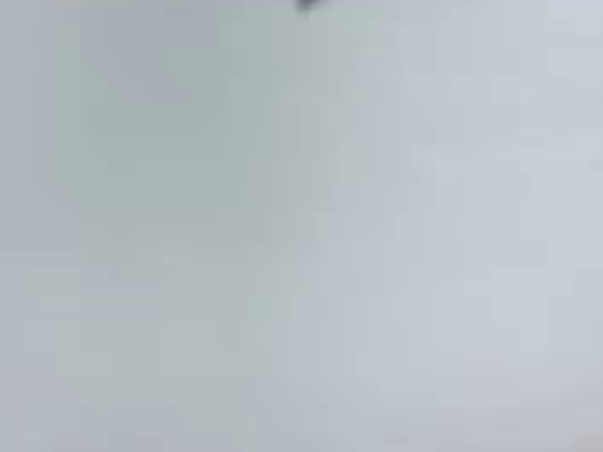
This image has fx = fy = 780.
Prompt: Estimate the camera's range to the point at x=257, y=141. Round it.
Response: 32 centimeters

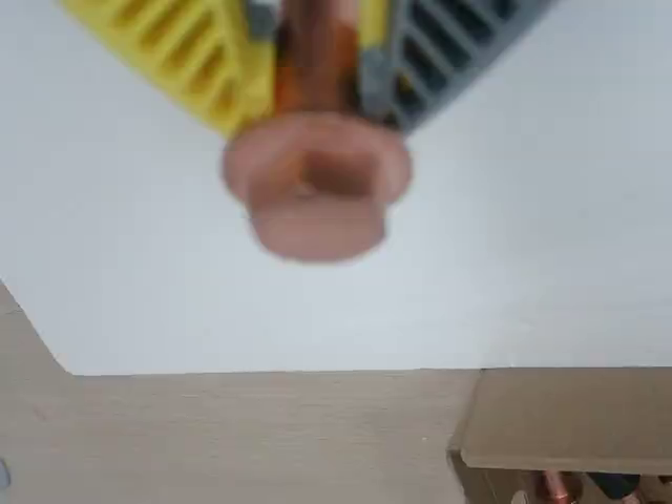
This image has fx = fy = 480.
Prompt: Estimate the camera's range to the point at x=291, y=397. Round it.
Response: 30 centimeters

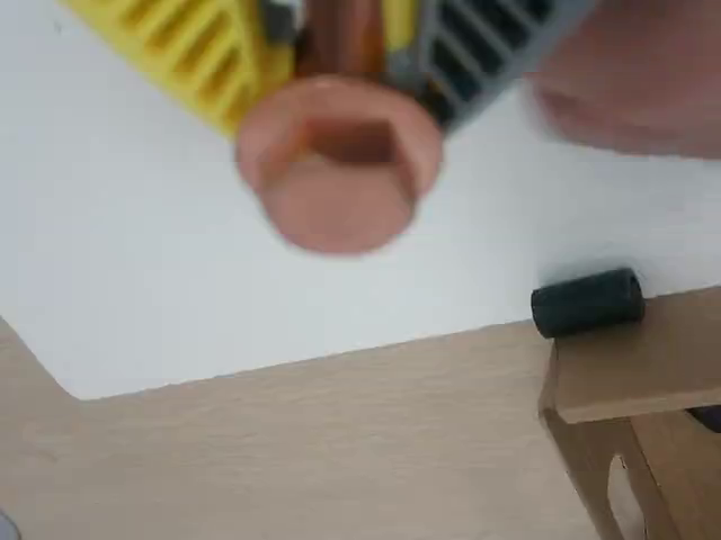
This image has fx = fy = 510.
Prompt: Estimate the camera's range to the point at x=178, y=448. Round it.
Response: 30 centimeters

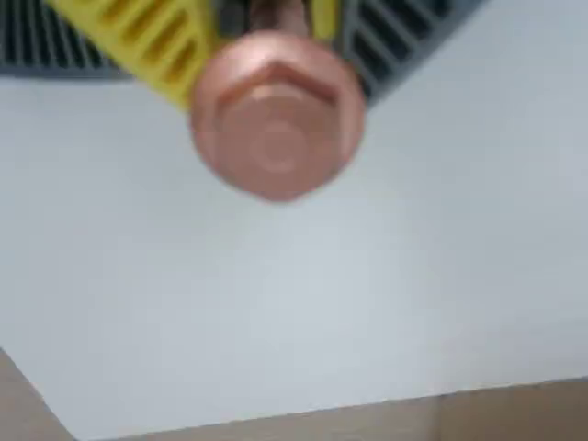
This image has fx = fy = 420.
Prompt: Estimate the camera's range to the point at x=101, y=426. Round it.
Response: 29 centimeters

